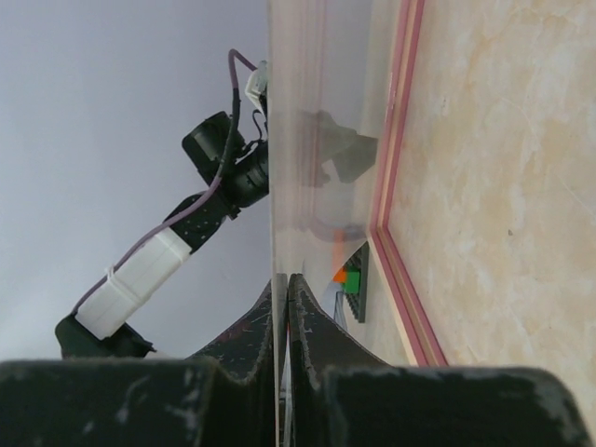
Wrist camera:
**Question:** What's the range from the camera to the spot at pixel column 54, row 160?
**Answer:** 71.8 cm

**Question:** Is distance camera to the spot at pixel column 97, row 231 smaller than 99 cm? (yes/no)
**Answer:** yes

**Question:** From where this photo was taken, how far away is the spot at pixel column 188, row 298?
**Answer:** 86.7 cm

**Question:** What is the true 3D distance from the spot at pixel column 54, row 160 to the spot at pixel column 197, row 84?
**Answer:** 29.8 cm

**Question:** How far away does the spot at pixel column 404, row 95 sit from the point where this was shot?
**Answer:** 40.8 cm

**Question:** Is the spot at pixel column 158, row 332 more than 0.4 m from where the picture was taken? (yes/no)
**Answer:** yes

